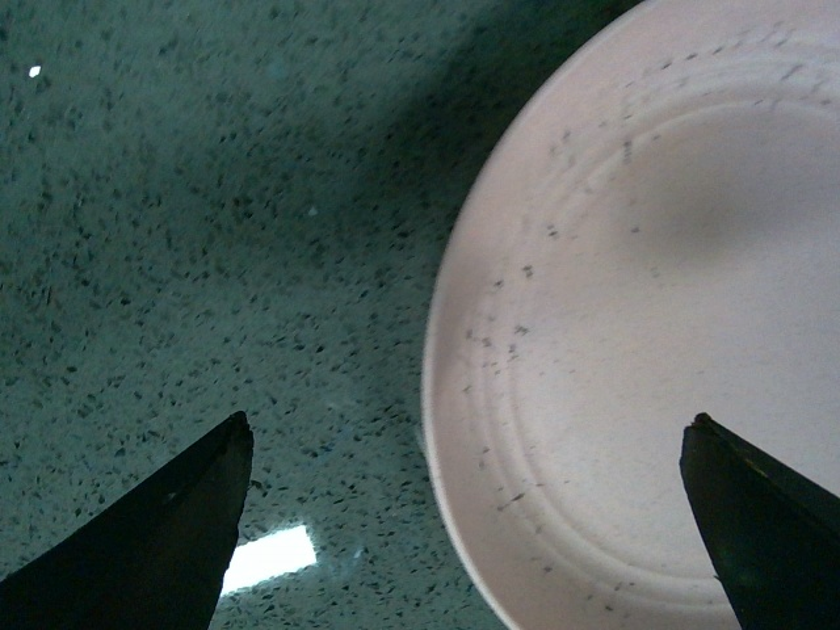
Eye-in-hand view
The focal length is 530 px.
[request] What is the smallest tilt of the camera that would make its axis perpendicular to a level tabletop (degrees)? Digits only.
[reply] 9
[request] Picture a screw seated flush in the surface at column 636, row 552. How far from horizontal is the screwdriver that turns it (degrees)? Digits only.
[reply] 88
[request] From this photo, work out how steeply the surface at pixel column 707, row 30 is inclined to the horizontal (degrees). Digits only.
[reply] 53
